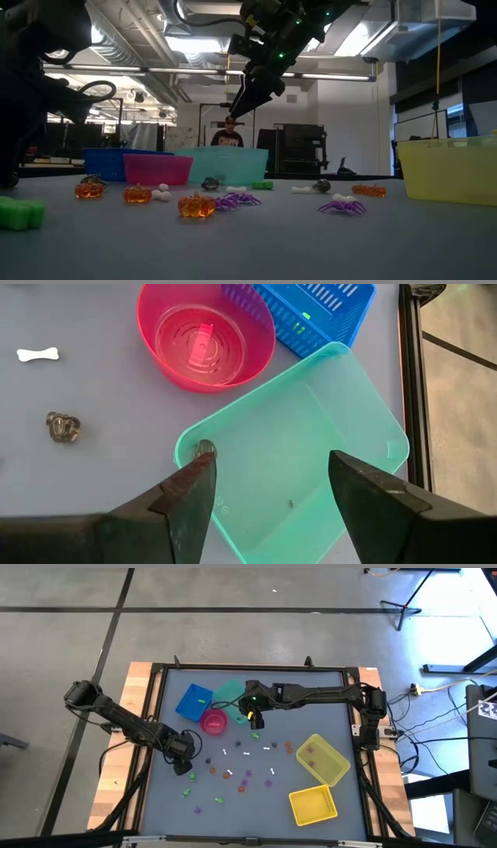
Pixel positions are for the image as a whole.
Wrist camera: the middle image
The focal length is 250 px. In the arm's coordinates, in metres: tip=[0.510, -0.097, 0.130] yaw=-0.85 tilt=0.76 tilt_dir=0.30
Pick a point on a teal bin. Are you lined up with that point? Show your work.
Teal bin: at (311, 463)
Spot straight below the gripper: (206, 487)
Offset right in the picture: about 0.110 m
Offset up in the picture: about 0.028 m
Picture right, in the arm's axes = (cos(yaw), sin(yaw)) = (cos(-0.85), sin(-0.85)) = (0.660, -0.751)
Picture up, in the arm's axes = (-sin(yaw), cos(yaw)) = (0.751, 0.660)
Move = offset right * picture right + offset up * picture up = 0.110 * (0.660, -0.751) + 0.028 * (0.751, 0.660) = (0.094, -0.064) m
Goal = tip + move = (0.510, -0.097) + (0.094, -0.064) = (0.604, -0.161) m
Distance to move = sqrt(0.094^2 + (-0.064)^2) = 0.114 m
Lined up (within 0.02 m)? 0.114 >= 0.02, so no
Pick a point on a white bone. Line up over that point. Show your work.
White bone: at (39, 354)
Spot straight below the gripper: (206, 487)
Offset right in the picture: about -0.141 m
Offset up in the picture: about 0.094 m
Picture right, in the arm's axes = (cos(yaw), sin(yaw)) = (cos(-0.85), sin(-0.85)) = (0.660, -0.751)
Picture up, in the arm's axes = (-sin(yaw), cos(yaw)) = (0.751, 0.660)
Move = offset right * picture right + offset up * picture up = -0.141 * (0.660, -0.751) + 0.094 * (0.751, 0.660) = (-0.022, 0.168) m
Goal = tip + move = (0.510, -0.097) + (-0.022, 0.168) = (0.488, 0.071) m
Distance to move = sqrt((-0.022)^2 + 0.168^2) = 0.169 m
Lined up before the move (within 0.02 m)? 0.169 >= 0.02, so no
